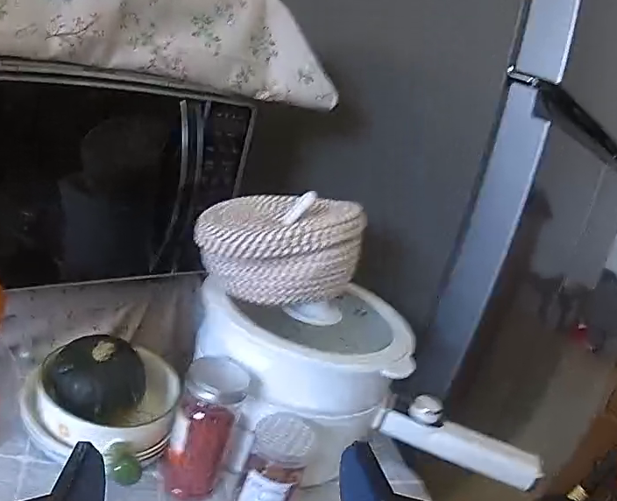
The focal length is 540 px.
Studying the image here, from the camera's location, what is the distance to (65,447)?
45.8 cm

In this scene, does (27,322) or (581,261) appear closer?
(27,322)

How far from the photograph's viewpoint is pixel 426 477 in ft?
2.91

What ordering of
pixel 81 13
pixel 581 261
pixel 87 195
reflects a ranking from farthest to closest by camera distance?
pixel 581 261 > pixel 87 195 > pixel 81 13

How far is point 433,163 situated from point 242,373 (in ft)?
1.35

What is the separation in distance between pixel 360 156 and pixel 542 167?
28.1cm

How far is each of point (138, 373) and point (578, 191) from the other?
74.2 centimetres

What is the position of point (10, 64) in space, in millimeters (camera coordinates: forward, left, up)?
(455, 284, 196)

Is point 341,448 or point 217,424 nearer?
point 217,424

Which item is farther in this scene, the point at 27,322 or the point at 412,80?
the point at 412,80

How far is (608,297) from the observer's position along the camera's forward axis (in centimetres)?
238.9

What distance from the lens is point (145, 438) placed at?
18.90 inches

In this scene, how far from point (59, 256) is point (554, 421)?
1.60 metres

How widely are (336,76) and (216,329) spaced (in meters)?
0.49

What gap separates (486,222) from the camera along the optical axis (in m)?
0.68

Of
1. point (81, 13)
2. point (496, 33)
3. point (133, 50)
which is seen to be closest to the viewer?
point (81, 13)

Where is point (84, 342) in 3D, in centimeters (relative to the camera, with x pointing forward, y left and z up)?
(52.1, 23.2, -9.3)

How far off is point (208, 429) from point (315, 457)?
13.2 cm

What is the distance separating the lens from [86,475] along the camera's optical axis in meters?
0.10

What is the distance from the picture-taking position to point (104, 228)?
61.1 centimetres

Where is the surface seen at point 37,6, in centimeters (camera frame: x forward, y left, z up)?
(43.3, 24.6, 24.4)

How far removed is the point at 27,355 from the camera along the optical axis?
583mm

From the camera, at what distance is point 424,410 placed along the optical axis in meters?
0.57
